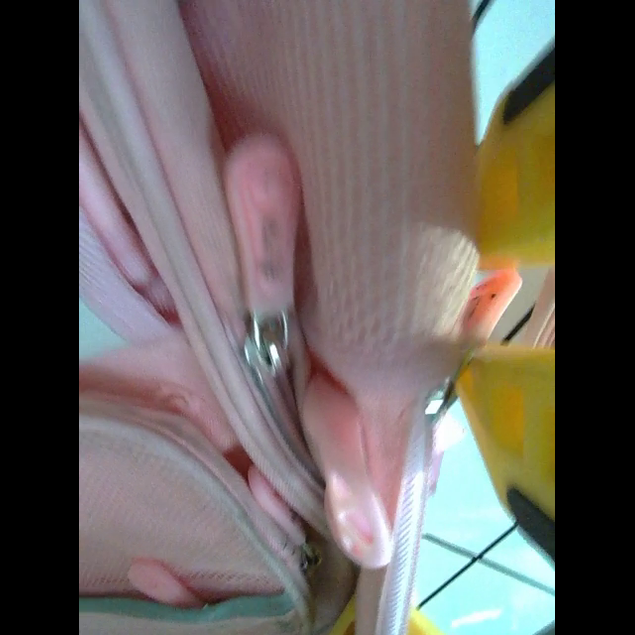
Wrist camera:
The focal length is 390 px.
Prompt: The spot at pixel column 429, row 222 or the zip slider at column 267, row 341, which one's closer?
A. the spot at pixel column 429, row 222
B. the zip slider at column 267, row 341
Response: A. the spot at pixel column 429, row 222

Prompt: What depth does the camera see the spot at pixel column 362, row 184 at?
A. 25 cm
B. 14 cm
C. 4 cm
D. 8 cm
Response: D. 8 cm

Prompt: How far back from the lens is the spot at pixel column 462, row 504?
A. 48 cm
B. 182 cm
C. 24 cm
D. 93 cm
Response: C. 24 cm

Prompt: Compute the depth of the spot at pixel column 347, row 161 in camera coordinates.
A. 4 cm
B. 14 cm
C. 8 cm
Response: C. 8 cm

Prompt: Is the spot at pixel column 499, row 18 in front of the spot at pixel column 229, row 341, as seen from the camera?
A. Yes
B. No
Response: B. No

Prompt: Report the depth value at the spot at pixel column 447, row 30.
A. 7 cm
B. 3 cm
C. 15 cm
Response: A. 7 cm

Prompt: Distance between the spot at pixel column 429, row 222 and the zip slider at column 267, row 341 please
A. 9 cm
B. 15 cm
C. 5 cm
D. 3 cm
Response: C. 5 cm

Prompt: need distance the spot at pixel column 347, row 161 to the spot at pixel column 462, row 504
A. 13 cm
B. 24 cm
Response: B. 24 cm

